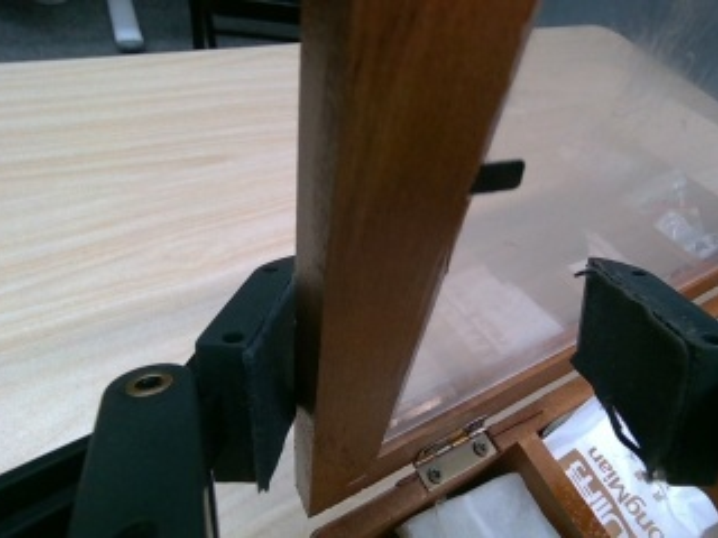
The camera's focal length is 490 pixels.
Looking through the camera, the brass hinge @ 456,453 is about 13.6 centimetres away.
